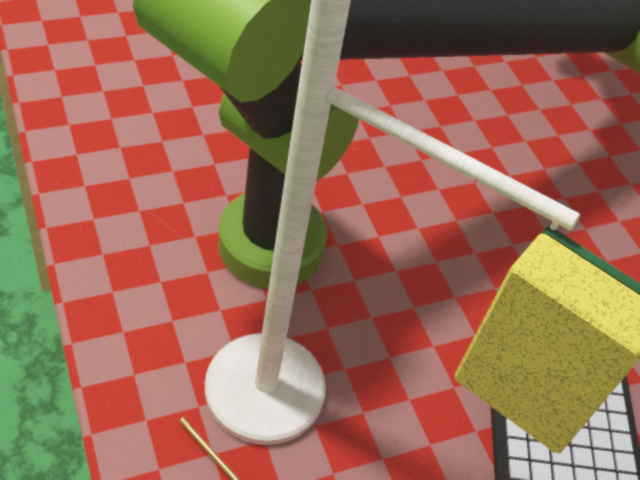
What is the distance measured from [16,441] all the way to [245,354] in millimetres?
944

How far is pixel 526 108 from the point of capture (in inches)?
40.85

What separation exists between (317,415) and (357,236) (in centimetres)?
21.4

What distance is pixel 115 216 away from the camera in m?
0.851

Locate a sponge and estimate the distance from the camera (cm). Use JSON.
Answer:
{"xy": [555, 339], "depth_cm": 42.2}

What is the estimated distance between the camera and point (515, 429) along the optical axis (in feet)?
2.433

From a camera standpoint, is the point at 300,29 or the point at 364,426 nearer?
the point at 300,29

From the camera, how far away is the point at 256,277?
80.4cm

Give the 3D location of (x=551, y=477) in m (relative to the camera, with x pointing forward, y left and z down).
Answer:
(0.718, -0.194, 0.199)

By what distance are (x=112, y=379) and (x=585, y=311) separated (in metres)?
0.462

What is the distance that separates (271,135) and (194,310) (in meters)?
0.205

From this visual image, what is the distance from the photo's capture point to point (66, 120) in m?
0.923

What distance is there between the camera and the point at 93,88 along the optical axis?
0.960 m

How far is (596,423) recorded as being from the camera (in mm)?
756

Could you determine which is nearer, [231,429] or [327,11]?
[327,11]

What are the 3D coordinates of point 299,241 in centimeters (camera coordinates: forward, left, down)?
(57.5, 1.4, 0.1)

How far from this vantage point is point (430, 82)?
1.044 metres
